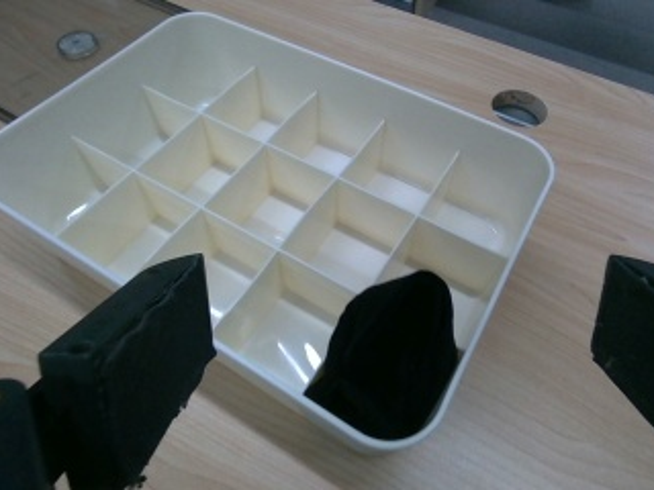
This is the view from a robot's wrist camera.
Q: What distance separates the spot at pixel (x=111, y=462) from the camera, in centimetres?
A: 6.3
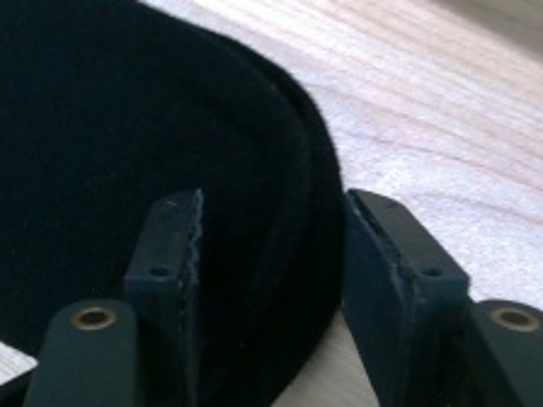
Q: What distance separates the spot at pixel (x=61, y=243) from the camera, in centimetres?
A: 10.0
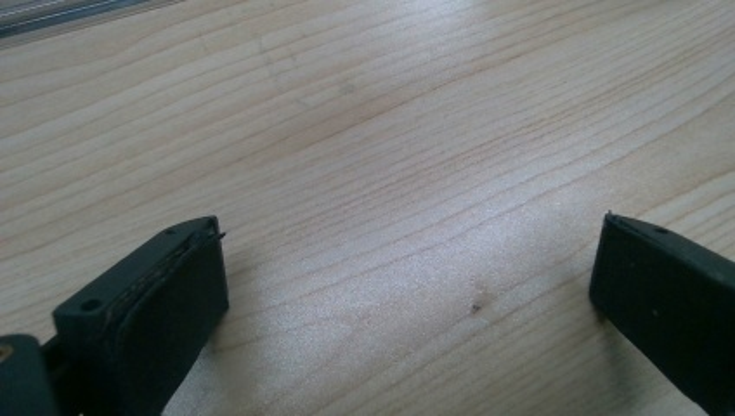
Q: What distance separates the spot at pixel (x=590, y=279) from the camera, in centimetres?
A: 9.9
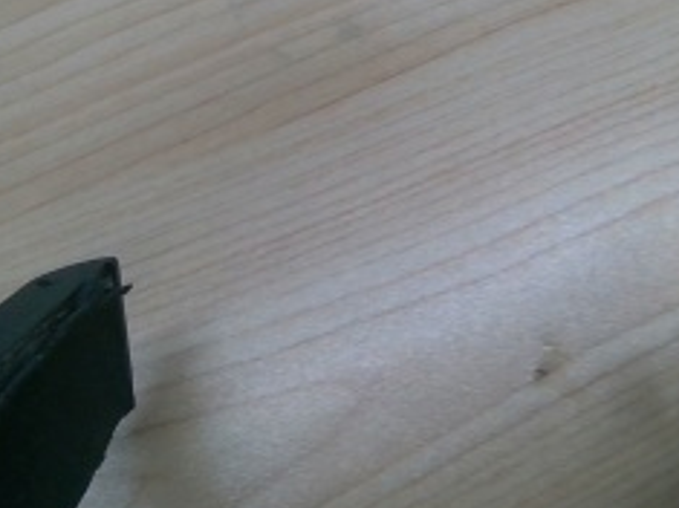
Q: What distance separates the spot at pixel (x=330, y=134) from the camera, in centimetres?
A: 12.7
